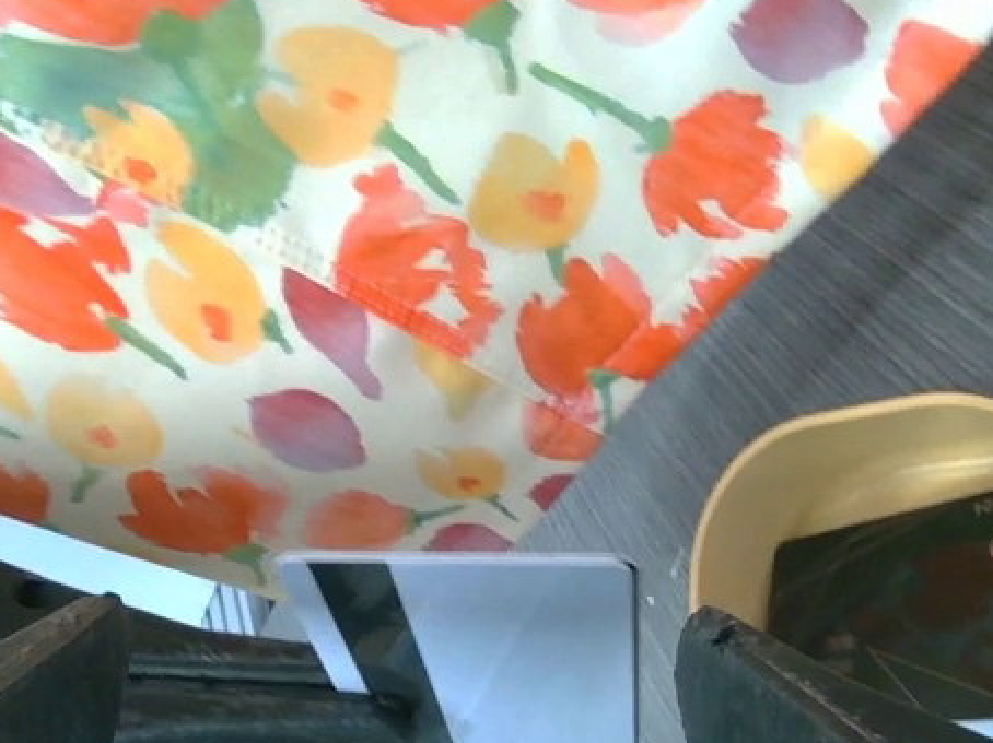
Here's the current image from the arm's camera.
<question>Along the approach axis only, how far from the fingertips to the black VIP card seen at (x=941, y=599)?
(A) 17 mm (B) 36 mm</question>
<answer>B</answer>
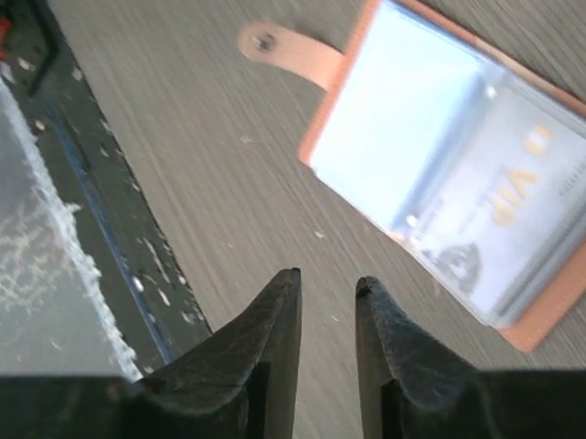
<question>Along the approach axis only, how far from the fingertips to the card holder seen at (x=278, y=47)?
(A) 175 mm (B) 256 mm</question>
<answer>A</answer>
